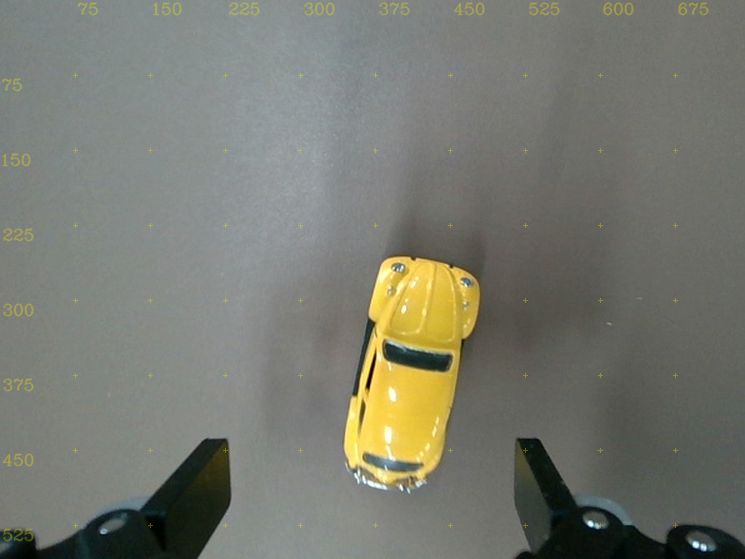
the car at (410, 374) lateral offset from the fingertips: 0.5 inches right
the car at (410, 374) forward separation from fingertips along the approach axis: 1.4 inches
